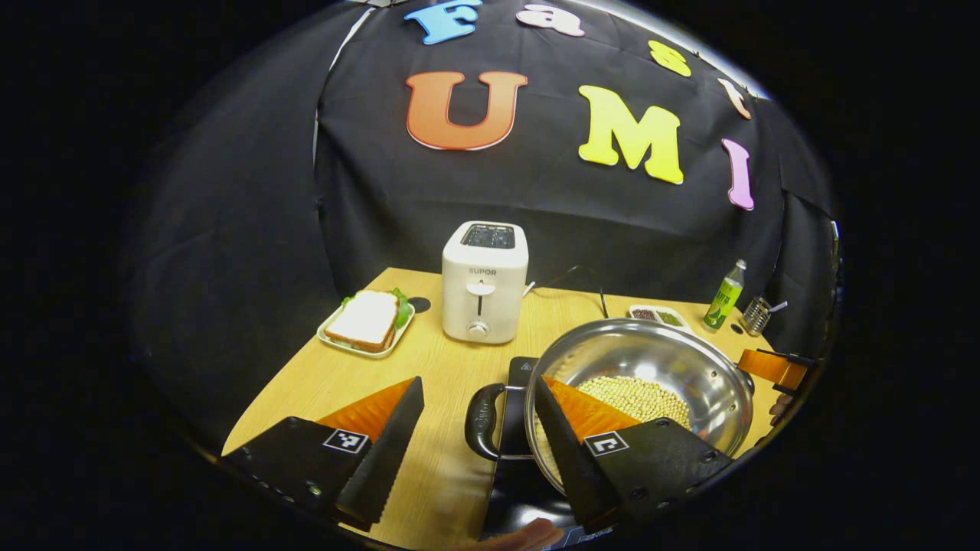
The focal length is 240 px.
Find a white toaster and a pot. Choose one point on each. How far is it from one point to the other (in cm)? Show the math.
White toaster: pixel (485, 253), depth ≈ 30.7 cm
Pot: pixel (614, 347), depth ≈ 23.1 cm
Offset across the image ≈ 18.5 cm
Depth offset = 30.7 - 23.1 = 7.6 cm
Total distance = √(offset across the image² + depth offset²) = √(18.5² + 7.6²) = 20.0 cm
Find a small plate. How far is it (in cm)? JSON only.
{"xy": [338, 345], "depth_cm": 27.7}
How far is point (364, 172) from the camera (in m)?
0.514
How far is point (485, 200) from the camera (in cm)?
56.2
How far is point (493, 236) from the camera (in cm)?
38.0
